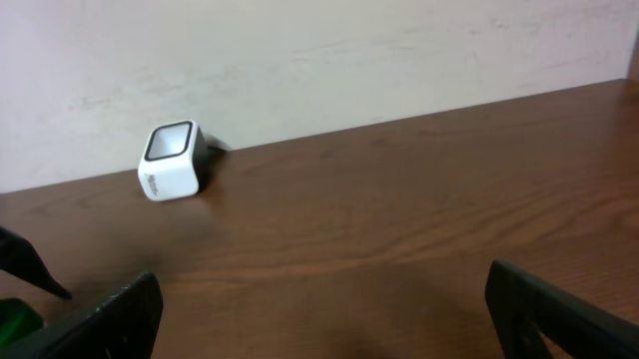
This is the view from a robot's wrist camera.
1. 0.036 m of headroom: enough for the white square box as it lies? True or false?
false
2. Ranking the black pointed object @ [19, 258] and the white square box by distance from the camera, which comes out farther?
the white square box
